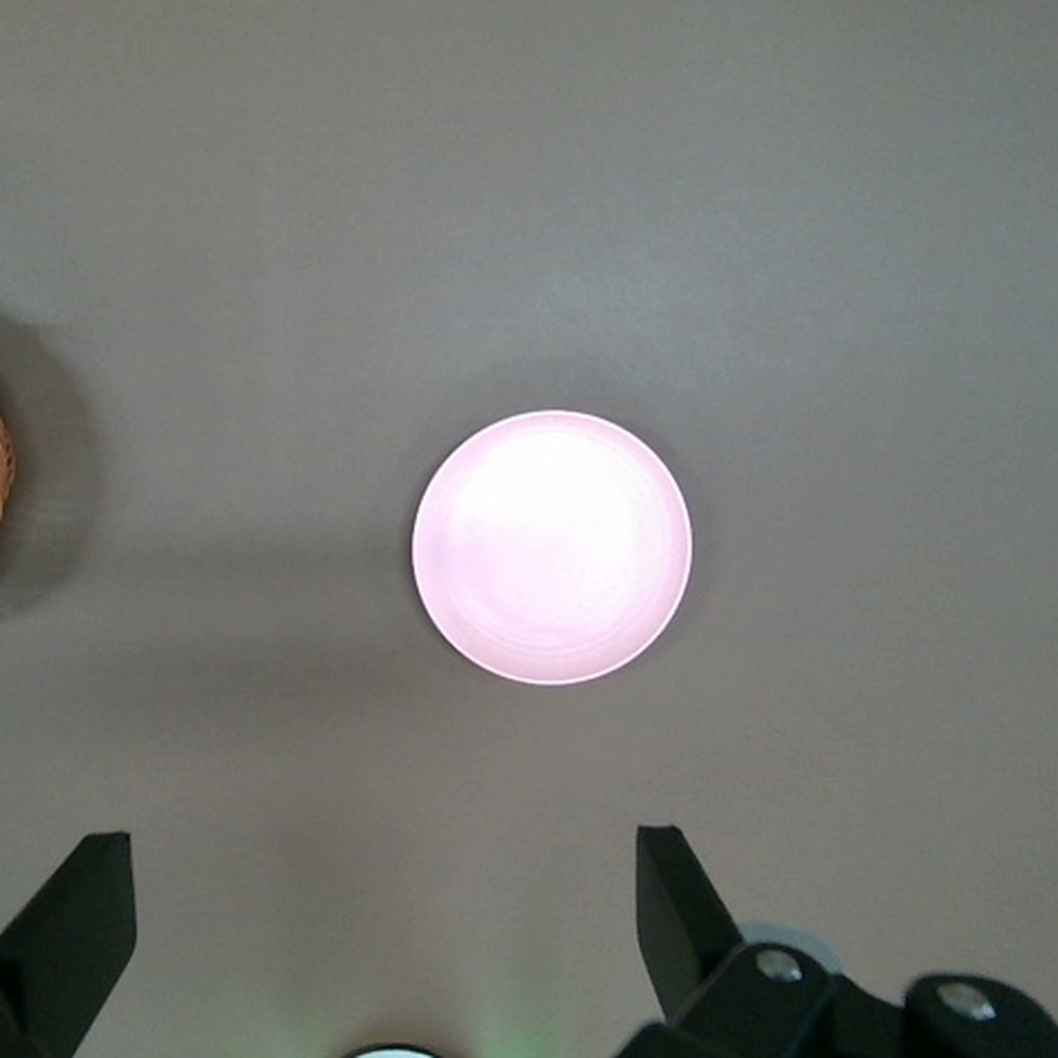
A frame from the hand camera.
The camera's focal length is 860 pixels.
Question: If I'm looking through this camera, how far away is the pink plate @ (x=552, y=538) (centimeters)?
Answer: 62.4 centimeters

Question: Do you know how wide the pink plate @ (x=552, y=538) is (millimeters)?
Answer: 198 millimeters

